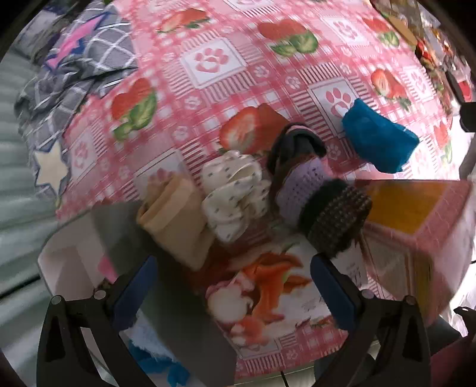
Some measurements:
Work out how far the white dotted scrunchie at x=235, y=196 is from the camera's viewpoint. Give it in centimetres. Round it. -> It's roughly 13 centimetres from the lens.
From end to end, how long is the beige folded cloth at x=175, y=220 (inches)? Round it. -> I'd guess 3 inches.
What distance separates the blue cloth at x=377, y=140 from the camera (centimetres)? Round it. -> Roughly 12 centimetres.
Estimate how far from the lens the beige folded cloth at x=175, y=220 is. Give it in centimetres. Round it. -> Looks like 13 centimetres.
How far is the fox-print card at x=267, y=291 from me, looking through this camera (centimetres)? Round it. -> Close to 13 centimetres.
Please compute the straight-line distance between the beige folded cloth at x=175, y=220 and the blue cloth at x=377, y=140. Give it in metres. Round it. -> I get 0.19 metres.
